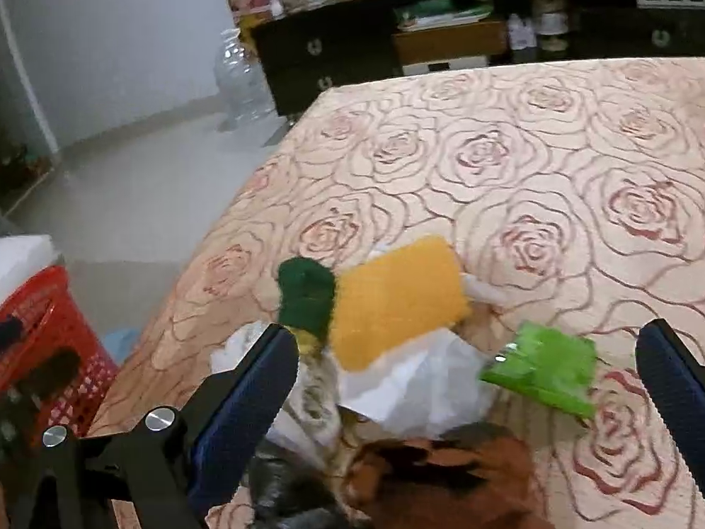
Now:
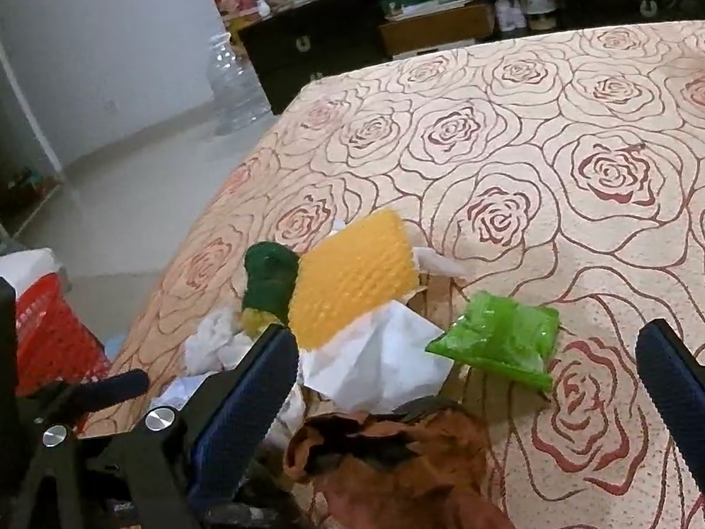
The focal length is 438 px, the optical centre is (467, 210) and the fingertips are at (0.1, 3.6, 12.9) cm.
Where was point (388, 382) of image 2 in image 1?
[436, 406]
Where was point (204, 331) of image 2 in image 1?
[234, 345]
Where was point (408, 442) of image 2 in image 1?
[473, 468]
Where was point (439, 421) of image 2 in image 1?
[493, 447]
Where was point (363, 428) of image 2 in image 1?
[427, 454]
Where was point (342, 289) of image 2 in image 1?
[386, 312]
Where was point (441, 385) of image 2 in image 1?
[486, 411]
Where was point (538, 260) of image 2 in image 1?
[573, 291]
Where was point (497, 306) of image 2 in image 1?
[546, 337]
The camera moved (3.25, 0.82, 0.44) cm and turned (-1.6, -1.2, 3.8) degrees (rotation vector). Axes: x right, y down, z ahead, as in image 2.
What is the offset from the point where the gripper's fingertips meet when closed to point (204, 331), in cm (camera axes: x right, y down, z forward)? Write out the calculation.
In image 1: (234, 345)
Lens distortion: too large to triangulate
Depth by eye ≈ 21.6 cm
Right of the camera ≈ -15.4 cm
Down from the camera ≈ 7.1 cm
Offset = (right, down, depth) - fingertips = (-15.4, 7.1, 21.6) - (0.1, 3.6, 12.9) = (-15.5, 3.5, 8.7) cm
Would closing now pinch that exact spot? no
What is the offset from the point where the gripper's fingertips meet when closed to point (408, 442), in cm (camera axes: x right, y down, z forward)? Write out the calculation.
In image 1: (473, 468)
Lens distortion: too large to triangulate
Depth by eye ≈ 13.9 cm
Right of the camera ≈ -2.1 cm
Down from the camera ≈ 8.2 cm
Offset = (right, down, depth) - fingertips = (-2.1, 8.2, 13.9) - (0.1, 3.6, 12.9) = (-2.2, 4.6, 1.0) cm
Would closing now pinch that exact spot? no
